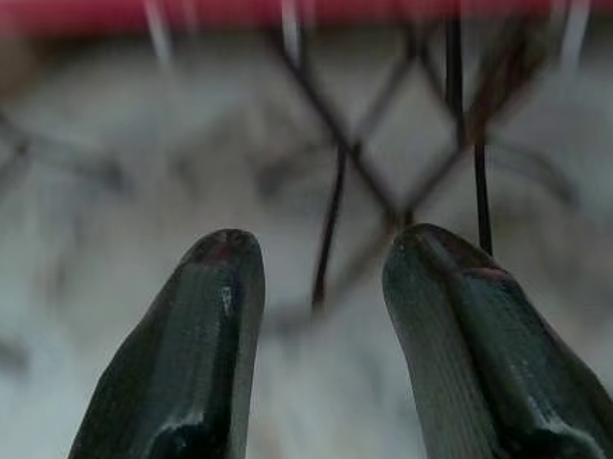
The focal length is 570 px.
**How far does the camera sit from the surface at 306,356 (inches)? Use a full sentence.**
The surface at 306,356 appears at a camera distance of 38in.

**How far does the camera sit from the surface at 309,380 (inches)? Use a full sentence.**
The surface at 309,380 appears at a camera distance of 37in.

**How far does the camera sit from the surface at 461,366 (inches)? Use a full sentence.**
The surface at 461,366 appears at a camera distance of 3in.

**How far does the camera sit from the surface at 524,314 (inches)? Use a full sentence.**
The surface at 524,314 appears at a camera distance of 3in.

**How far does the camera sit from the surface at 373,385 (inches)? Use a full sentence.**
The surface at 373,385 appears at a camera distance of 36in.

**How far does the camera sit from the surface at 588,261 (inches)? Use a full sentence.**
The surface at 588,261 appears at a camera distance of 41in.

